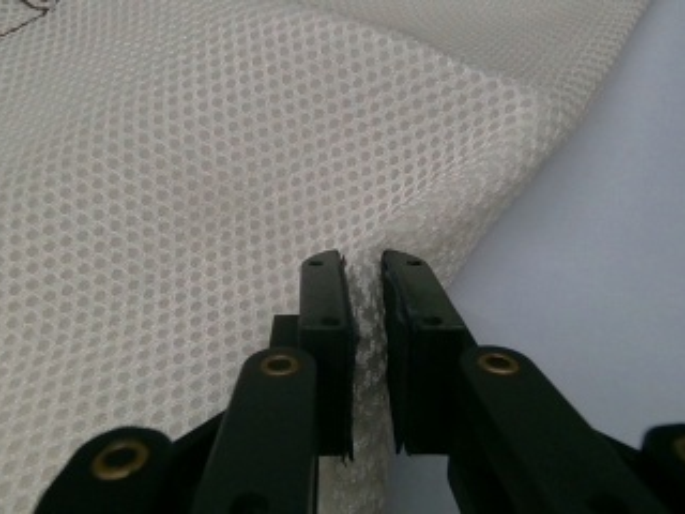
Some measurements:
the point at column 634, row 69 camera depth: 201 millimeters
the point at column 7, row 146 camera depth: 130 millimeters
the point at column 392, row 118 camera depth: 144 millimeters
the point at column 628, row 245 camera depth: 154 millimeters
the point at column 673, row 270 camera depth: 150 millimeters
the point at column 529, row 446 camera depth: 54 millimeters
